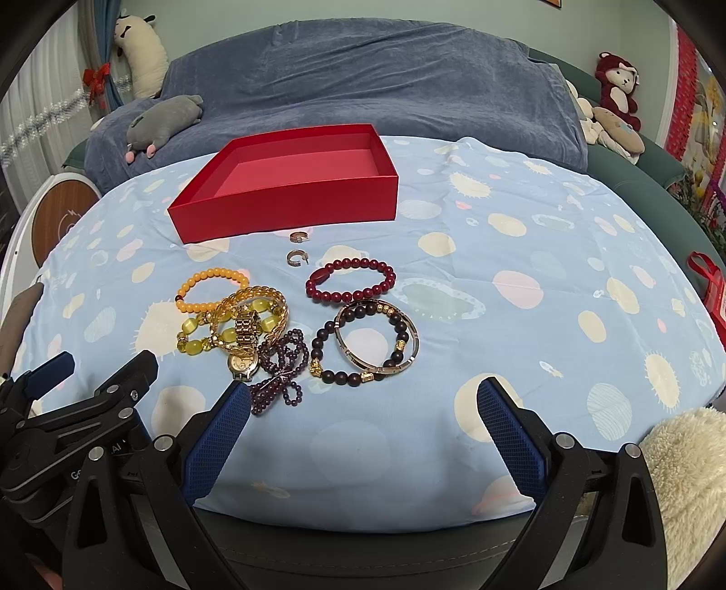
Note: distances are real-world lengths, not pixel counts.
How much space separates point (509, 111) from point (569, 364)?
50.68 inches

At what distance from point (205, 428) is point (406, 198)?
1.007ft

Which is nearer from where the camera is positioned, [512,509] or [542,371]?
[512,509]

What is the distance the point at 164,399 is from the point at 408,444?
165 mm

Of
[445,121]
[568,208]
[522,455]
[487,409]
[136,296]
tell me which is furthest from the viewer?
[445,121]

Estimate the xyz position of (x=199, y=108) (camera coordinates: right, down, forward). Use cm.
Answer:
(-82.8, -99.1, 97.1)

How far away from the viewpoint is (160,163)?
80.3 cm

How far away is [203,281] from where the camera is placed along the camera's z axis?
0.744 feet

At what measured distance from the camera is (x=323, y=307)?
206 mm

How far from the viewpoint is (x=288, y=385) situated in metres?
0.17

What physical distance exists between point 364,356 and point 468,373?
69mm

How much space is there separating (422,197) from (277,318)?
0.733ft

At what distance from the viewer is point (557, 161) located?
1.577ft

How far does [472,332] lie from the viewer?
18.9 cm

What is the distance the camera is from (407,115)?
0.82m

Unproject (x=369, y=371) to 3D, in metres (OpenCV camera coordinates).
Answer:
(0.003, 0.040, 0.170)

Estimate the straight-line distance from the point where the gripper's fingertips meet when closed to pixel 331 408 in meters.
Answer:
0.04

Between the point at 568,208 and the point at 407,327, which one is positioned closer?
the point at 407,327

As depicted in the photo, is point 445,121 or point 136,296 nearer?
point 136,296

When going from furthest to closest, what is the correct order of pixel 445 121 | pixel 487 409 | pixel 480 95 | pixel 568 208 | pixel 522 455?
1. pixel 480 95
2. pixel 445 121
3. pixel 568 208
4. pixel 487 409
5. pixel 522 455

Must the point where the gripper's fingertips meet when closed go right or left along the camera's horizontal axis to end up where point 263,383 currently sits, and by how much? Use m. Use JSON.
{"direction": "left", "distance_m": 0.065}

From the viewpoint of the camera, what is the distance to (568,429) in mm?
134

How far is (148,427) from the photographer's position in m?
0.14

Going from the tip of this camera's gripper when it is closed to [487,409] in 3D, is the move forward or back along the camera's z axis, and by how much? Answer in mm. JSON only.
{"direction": "back", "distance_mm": 28}

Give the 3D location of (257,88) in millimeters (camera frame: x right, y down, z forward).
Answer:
(-522, -1062, 994)

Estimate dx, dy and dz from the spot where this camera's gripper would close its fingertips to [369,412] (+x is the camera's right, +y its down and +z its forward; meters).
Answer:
(0.002, 0.025, 0.026)

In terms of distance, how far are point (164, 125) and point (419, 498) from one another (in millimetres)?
1420
